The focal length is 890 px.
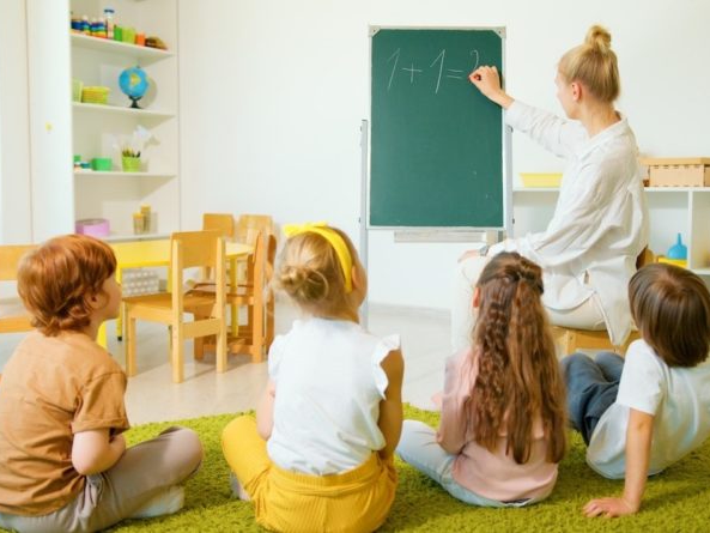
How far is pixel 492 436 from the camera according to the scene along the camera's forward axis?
2183 millimetres

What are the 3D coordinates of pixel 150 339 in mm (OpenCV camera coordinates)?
(-1158, 414, 5070)

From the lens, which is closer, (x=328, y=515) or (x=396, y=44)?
(x=328, y=515)

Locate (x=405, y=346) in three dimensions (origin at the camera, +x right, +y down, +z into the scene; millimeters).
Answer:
(277, 442, 4872)

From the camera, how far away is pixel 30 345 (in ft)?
6.77

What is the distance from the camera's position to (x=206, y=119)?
6923 mm

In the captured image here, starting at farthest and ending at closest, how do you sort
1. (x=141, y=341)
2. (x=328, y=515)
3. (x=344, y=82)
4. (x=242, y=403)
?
(x=344, y=82), (x=141, y=341), (x=242, y=403), (x=328, y=515)

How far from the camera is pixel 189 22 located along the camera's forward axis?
6.90 metres

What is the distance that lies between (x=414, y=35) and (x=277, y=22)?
2.88 metres

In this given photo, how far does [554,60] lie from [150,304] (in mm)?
2855

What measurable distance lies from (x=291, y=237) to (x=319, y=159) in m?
4.28

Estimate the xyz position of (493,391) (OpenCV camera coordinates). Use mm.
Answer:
(337, 302, 2137)

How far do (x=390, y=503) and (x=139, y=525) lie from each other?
638mm

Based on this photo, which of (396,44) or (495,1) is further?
(495,1)

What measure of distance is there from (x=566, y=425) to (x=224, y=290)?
7.20ft

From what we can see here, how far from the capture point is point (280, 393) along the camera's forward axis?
82.9 inches

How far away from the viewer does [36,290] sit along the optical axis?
2025 millimetres

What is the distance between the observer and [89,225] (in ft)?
21.2

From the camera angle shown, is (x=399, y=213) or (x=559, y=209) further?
(x=399, y=213)

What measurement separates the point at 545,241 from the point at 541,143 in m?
0.70

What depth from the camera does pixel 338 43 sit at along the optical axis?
6170mm

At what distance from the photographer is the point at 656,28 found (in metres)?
4.89

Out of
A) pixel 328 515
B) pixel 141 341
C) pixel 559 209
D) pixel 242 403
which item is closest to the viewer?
pixel 328 515
